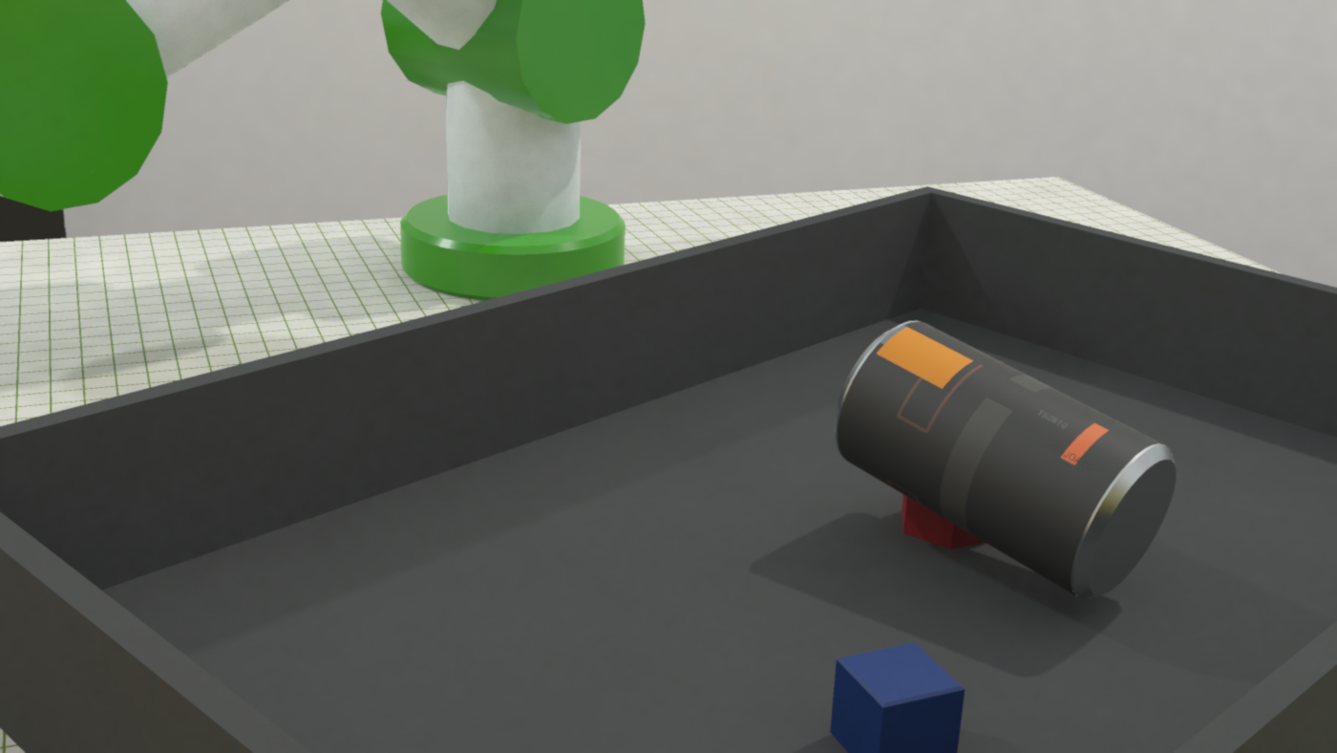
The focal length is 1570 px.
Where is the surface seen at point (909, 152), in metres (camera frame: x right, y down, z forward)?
(0.542, -0.504, 3.540)

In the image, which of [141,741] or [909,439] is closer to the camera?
[141,741]

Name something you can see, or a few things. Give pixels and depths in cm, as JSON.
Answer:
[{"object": "can", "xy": [1006, 457], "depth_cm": 59.0}]

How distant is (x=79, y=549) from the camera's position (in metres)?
0.591

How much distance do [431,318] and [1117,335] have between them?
0.390 m

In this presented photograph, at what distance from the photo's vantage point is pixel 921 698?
1.636ft

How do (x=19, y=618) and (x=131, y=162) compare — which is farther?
(x=131, y=162)

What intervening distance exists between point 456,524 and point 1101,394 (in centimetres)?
36.3

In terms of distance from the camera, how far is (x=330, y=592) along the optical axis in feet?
1.991

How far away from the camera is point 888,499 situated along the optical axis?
702mm

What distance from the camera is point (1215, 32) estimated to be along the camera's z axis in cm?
358.6

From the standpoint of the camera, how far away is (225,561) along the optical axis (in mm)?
627

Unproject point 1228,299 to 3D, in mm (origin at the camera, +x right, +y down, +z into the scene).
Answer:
(288, -40, 811)

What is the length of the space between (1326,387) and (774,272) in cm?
28.4

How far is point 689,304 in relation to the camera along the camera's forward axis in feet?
2.627

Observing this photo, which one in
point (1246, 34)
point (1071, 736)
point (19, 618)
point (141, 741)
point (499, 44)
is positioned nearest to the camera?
point (141, 741)

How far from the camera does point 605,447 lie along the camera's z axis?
2.441 ft

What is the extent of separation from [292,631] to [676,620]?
142 mm
